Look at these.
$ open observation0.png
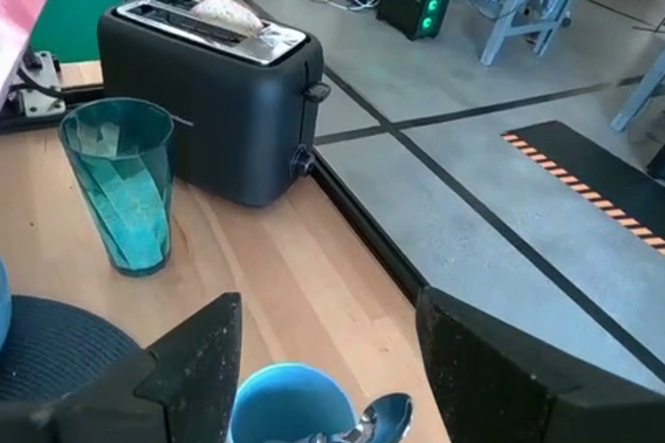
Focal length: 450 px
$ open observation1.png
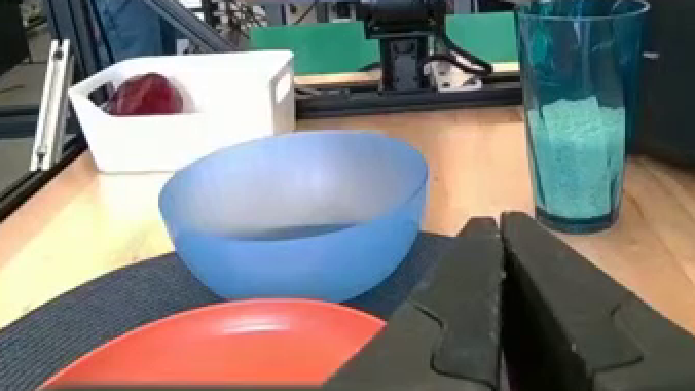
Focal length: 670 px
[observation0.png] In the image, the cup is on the left.
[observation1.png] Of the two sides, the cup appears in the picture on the right.
